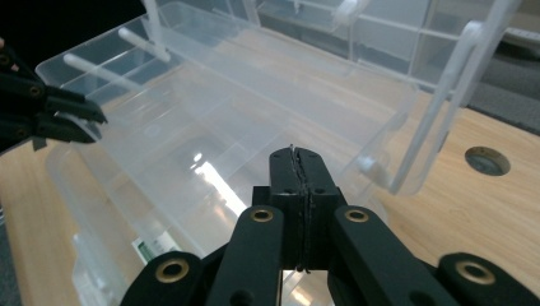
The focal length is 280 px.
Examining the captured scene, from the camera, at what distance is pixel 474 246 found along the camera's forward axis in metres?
0.287

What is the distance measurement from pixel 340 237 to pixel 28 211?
472 mm

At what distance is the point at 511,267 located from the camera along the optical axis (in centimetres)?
27.1

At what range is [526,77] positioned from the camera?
134.4cm

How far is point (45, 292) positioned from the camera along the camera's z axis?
303 mm

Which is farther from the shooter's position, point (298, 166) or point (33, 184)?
point (33, 184)

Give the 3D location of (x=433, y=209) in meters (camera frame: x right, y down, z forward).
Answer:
(0.190, 0.066, 0.319)

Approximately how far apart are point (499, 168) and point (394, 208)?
15.2cm

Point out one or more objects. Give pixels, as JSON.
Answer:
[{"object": "glossy tray", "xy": [242, 121]}]

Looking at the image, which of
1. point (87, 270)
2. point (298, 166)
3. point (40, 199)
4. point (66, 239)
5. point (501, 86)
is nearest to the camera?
point (298, 166)

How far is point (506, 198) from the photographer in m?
0.318

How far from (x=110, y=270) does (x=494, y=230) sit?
377mm

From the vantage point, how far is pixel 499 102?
1262 mm

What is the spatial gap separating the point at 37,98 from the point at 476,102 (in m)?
1.580

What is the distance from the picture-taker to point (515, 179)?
13.12 inches

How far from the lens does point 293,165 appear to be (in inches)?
4.20

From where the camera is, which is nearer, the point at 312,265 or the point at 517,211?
the point at 312,265

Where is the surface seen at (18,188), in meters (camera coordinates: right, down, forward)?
(-0.375, 0.053, 0.411)
